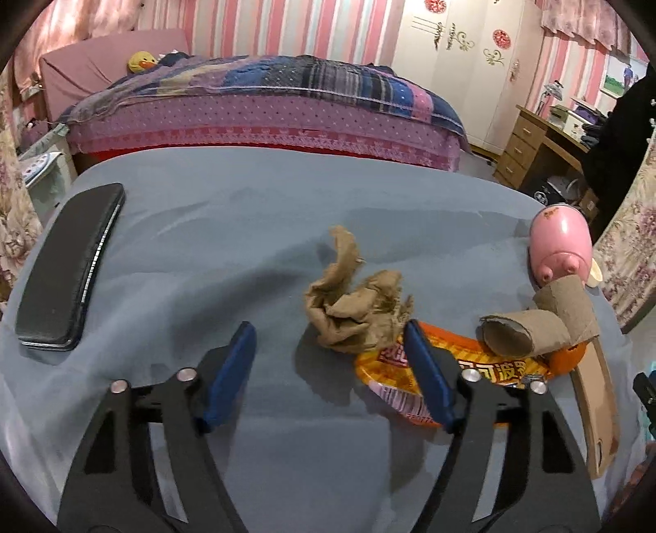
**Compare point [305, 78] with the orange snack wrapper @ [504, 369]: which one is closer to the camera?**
orange snack wrapper @ [504, 369]

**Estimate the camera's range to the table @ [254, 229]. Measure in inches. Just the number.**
6.4

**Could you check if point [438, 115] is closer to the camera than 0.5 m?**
no

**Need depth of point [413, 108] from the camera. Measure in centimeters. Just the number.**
81.6

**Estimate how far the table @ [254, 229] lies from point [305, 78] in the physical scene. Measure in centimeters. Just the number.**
92.3

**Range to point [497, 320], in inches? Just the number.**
5.0

